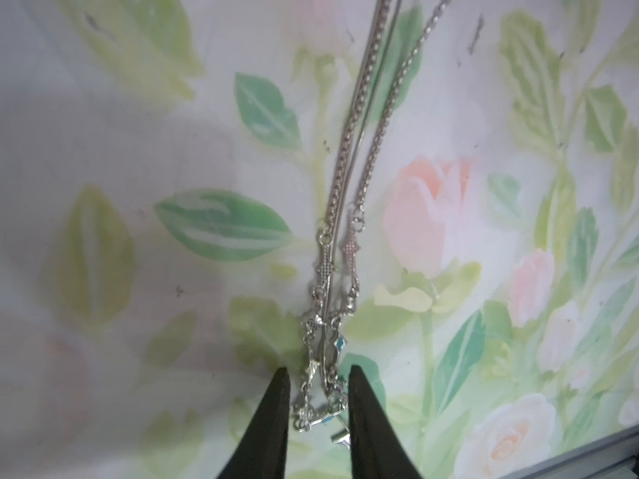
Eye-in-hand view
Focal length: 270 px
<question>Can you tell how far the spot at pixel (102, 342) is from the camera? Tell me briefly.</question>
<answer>Looks like 0.078 m.</answer>
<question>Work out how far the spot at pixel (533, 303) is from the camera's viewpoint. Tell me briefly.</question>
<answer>Looks like 0.139 m.</answer>
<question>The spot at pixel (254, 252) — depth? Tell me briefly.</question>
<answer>Somewhere near 0.085 m.</answer>
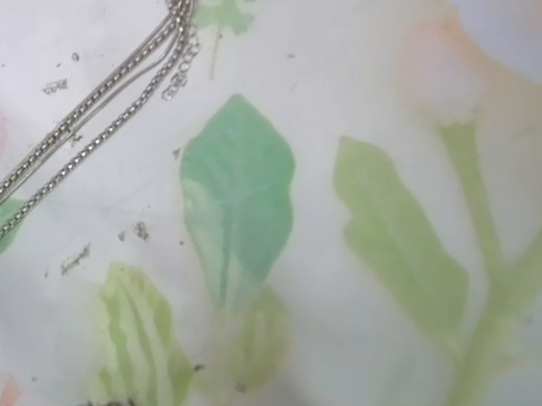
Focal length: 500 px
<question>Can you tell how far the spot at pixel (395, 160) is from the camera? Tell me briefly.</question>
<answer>Looks like 0.141 m.</answer>
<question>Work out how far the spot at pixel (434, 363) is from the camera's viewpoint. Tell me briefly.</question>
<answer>Looks like 0.136 m.</answer>
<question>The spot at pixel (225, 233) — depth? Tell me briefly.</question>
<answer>Somewhere near 0.140 m.</answer>
